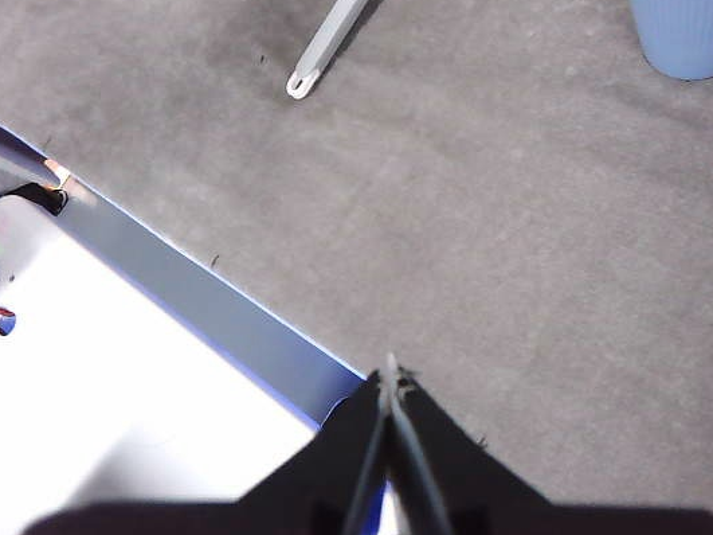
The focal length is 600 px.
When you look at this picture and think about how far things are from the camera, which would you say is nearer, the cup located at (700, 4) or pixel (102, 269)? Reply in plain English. Between the cup located at (700, 4) and pixel (102, 269), the one closer to the camera is the cup located at (700, 4).
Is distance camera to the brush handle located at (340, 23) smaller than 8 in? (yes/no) No
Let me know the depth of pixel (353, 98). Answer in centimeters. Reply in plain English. Pixel (353, 98) lies at roughly 41.5 cm from the camera.
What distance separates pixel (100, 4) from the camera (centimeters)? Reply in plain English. Looking through the camera, pixel (100, 4) is about 55.5 cm away.
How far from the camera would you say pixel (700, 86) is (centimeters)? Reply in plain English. The camera is separated from pixel (700, 86) by 32.1 cm.
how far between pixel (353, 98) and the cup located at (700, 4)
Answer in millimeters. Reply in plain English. The estimated distance from the cup located at (700, 4) to pixel (353, 98) is 221 mm.
